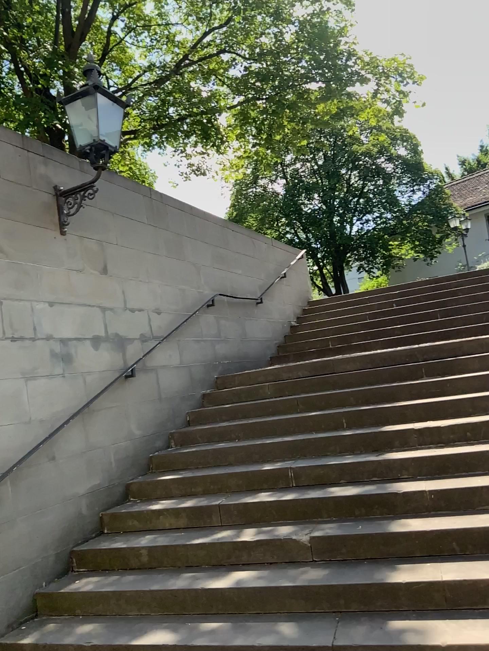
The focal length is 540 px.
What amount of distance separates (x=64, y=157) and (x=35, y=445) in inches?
92.0

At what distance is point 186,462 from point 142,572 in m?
1.12

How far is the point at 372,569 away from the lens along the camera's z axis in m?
3.03

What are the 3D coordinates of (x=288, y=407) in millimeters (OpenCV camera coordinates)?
(389, 766, 4992)

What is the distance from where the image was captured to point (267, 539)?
3.44 meters

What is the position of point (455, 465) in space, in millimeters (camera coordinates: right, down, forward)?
(1414, 954, 3650)

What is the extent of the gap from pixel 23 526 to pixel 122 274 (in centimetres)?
233

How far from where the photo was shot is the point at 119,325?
4793 mm

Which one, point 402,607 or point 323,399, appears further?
point 323,399

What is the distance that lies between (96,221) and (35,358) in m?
1.60

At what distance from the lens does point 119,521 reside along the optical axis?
153 inches

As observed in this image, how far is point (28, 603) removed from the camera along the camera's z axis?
3359 millimetres

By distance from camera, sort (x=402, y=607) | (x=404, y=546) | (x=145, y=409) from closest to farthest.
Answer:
(x=402, y=607), (x=404, y=546), (x=145, y=409)

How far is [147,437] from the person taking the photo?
4.79 metres

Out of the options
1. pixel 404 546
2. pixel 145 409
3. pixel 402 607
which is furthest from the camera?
pixel 145 409

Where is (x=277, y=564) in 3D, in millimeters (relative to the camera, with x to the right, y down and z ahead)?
(191, 1434, 3227)

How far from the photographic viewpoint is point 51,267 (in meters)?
4.16

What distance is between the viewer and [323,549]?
3.24 metres

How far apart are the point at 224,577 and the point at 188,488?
39.2 inches

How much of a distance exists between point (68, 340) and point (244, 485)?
5.66 feet

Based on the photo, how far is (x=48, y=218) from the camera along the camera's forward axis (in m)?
4.28

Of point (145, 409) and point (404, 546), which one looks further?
point (145, 409)
